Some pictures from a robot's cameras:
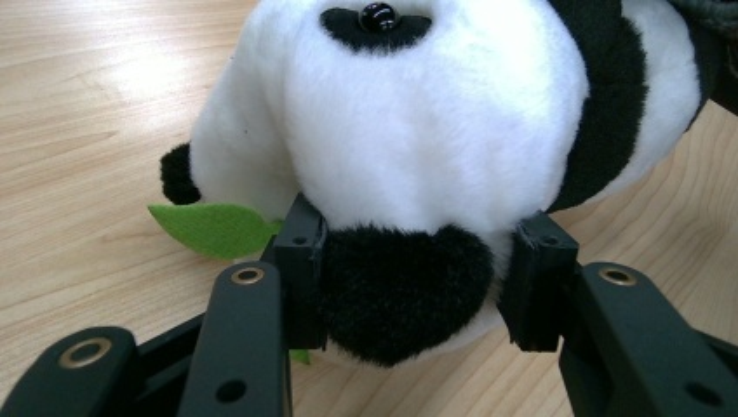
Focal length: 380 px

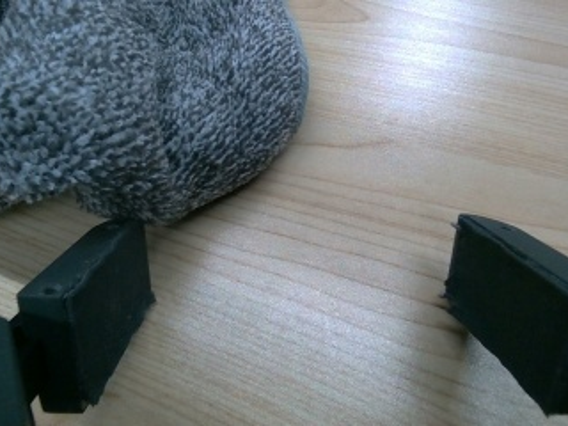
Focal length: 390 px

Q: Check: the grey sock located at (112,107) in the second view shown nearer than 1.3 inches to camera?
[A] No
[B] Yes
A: A
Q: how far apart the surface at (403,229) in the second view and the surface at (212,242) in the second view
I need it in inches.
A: 2 inches
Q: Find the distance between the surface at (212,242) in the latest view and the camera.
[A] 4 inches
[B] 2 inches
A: A
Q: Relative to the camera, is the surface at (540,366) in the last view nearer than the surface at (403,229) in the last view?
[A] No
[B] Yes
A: B
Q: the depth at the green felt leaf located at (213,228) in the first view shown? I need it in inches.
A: 5 inches
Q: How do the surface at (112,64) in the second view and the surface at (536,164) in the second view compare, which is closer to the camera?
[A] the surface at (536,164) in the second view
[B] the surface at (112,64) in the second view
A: B
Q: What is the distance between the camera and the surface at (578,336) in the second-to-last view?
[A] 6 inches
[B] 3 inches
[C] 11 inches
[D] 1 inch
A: B
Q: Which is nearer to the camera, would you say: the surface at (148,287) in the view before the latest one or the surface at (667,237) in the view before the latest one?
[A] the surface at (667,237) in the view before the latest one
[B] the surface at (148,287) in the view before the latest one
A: B
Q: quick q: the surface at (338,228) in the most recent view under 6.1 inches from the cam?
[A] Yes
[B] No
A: A
